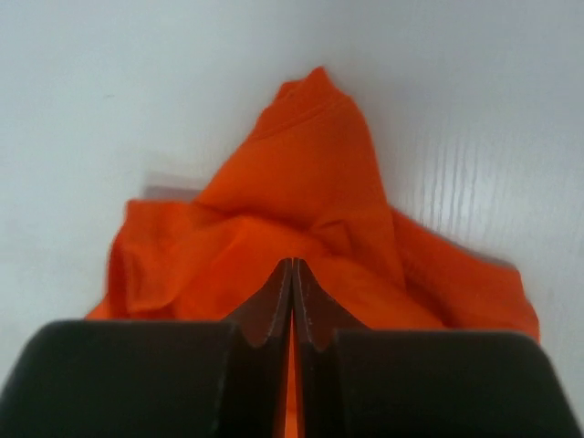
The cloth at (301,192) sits 19.7 centimeters from the camera.
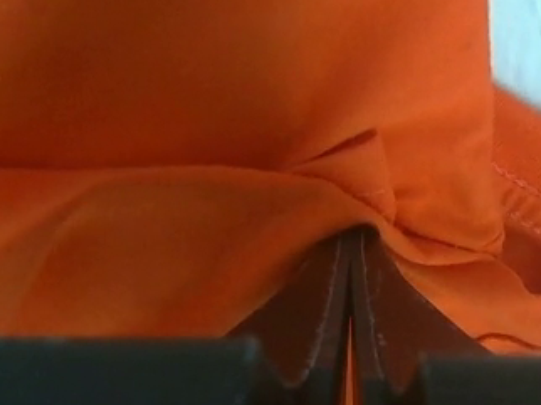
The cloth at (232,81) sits 12.3 centimeters from the camera.
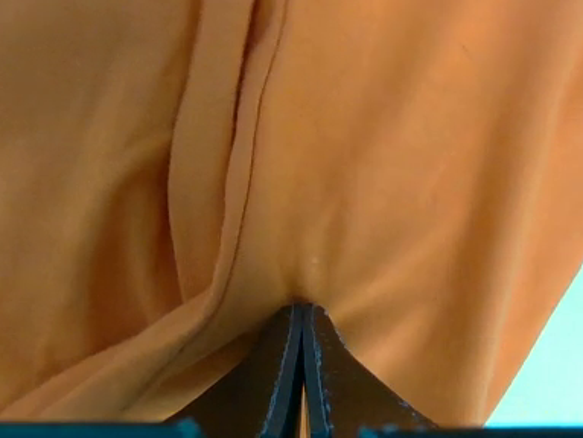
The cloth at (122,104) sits 12.7 centimeters from the camera.
